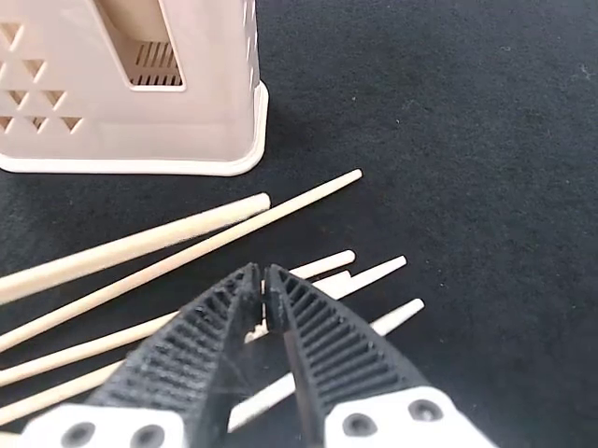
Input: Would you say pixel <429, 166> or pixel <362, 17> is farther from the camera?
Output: Pixel <362, 17>
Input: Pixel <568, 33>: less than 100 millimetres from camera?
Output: No
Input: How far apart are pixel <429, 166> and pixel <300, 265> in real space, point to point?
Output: 84 millimetres
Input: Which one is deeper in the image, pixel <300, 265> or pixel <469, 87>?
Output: Pixel <469, 87>
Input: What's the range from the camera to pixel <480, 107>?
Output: 233 millimetres
